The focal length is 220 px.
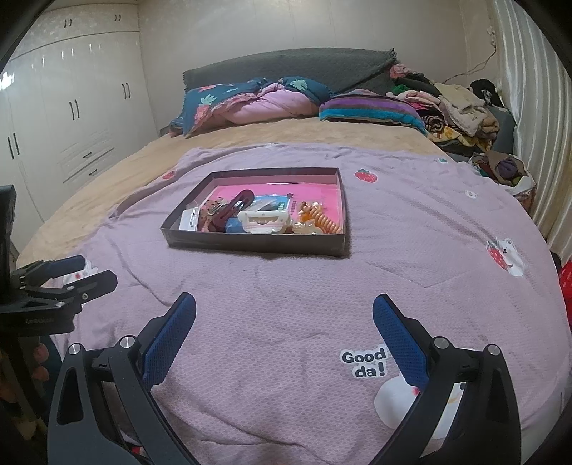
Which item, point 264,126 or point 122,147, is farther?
point 122,147

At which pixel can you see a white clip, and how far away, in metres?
[263, 219], 0.306 metres

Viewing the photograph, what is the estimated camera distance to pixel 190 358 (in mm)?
194

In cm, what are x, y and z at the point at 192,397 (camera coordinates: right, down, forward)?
(-9.1, 16.1, 15.9)

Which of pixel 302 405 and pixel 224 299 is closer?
pixel 302 405

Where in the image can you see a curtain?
(533, 117)

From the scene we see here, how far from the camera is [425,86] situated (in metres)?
1.187

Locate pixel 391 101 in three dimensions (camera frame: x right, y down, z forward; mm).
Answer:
(623, -773, 985)

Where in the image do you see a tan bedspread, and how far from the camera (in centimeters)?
(118, 178), 82.2 centimeters

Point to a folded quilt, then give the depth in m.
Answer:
(250, 99), 1.187 m

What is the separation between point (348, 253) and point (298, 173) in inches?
9.68

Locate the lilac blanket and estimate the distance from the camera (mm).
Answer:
[393,250], 291 mm

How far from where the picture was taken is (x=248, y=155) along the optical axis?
2.139 feet

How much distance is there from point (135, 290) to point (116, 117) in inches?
104.97

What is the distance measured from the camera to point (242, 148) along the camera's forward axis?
2.315 feet

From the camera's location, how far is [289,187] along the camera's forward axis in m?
0.473

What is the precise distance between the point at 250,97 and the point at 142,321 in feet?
4.468

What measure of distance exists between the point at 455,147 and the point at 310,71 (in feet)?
4.603

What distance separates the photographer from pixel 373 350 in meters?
0.187

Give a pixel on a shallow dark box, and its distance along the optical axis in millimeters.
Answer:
(250,246), 319 millimeters

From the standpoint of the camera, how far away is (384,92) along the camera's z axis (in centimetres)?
154.8

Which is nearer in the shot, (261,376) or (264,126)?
(261,376)

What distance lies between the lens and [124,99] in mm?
1725
